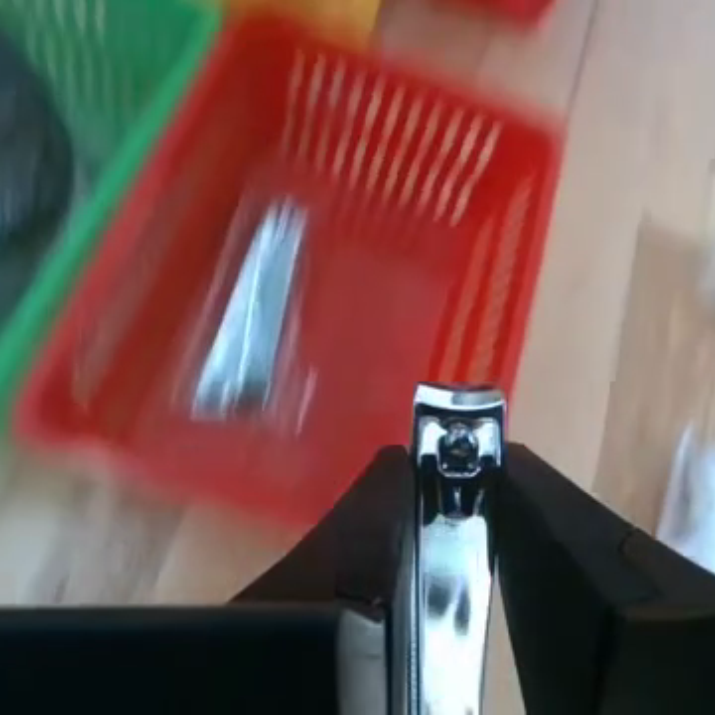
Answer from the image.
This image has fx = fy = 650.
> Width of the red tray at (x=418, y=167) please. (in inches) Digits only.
4.7
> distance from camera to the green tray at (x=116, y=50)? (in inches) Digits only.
8.8
